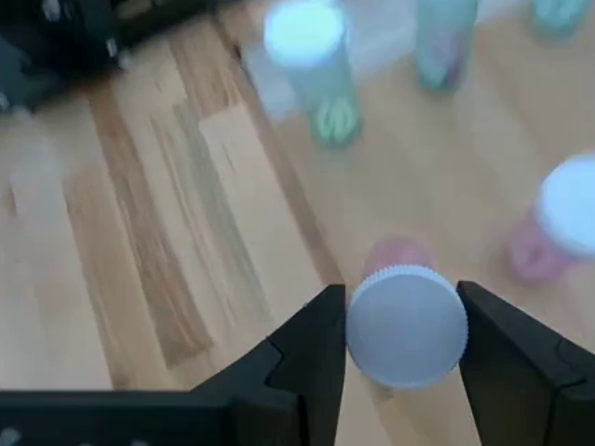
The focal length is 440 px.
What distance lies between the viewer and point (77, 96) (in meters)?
0.43

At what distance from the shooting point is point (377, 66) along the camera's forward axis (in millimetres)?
195

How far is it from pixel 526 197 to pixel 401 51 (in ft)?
0.28

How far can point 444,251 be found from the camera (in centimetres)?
16.5

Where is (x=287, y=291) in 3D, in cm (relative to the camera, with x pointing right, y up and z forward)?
(-0.7, -5.0, 33.0)

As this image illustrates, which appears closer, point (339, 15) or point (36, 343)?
point (339, 15)

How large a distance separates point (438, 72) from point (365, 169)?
4.9 centimetres

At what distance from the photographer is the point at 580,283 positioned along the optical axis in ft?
0.49

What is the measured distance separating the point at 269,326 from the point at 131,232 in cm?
14.1

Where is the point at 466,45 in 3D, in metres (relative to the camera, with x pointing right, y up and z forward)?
(0.062, 0.065, 0.156)

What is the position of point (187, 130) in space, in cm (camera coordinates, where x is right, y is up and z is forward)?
(-9.2, 7.9, 39.2)

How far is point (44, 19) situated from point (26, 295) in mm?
224

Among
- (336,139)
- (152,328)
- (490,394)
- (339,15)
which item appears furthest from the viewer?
(152,328)

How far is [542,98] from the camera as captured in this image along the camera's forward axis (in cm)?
17.2

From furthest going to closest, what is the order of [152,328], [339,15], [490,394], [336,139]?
1. [152,328]
2. [336,139]
3. [339,15]
4. [490,394]

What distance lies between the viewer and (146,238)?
37.3 cm

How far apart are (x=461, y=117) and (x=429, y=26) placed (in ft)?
0.15

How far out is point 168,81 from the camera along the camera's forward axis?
1.352ft

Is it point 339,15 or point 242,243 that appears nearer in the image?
point 339,15

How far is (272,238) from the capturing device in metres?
0.34

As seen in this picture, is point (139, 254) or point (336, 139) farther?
point (139, 254)

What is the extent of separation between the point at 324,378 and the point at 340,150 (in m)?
0.13

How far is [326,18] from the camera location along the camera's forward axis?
0.443 ft
